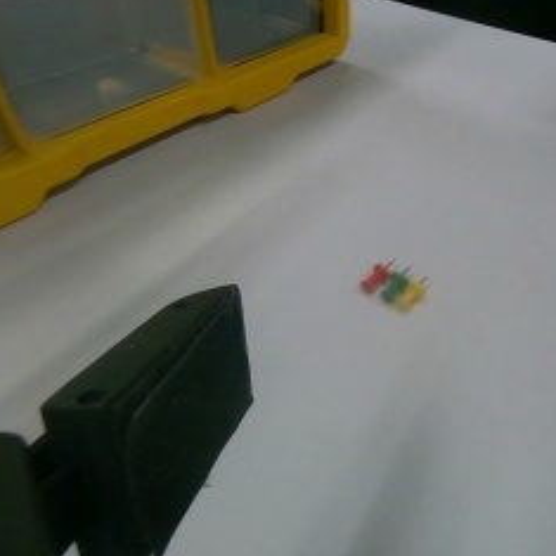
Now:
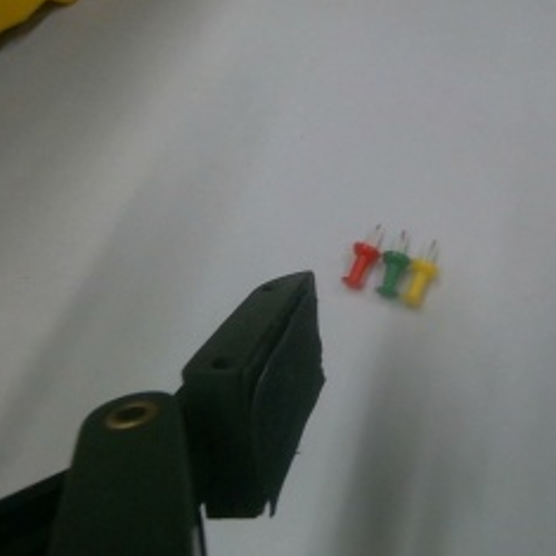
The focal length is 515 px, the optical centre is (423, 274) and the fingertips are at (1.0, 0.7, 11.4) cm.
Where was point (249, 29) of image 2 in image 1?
[346, 145]
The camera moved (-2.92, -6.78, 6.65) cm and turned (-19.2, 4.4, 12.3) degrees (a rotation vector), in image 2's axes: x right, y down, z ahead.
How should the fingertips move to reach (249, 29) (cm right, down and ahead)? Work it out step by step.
Match in image 1: (346, 145)
Lens distortion: small
Without the rotation = (346, 145) rotated by (19.2, -4.4, -12.3) degrees = (239, -38)
Parallax in y = -38 - 29 = -67 px
Pixels from centre = -38 - 274 = -312 px
Depth = (focal length * move down - pixels from centre * move ahead) / parallax = (515 * (-6.78) - (-312) * 6.65) / (-67) = (-3491.7 - (-2074.8)) / (-67) = -1416.9 / (-67) = 21.1 cm
Right of the camera = (x - centre x) * depth / focal length = (249 - 423) * 21.1 / 515 = -7.1 cm
Down from the camera = (y - centre y) * depth / focal length = (29 - 274) * 21.1 / 515 = -10.0 cm
From the fingertips = (right, down, depth) - fingertips = (-7.1, -10.0, 21.1) - (1.0, 0.7, 11.4) = (-8.1, -10.7, 9.7) cm
If I closed now, would that point be between the fingertips? no
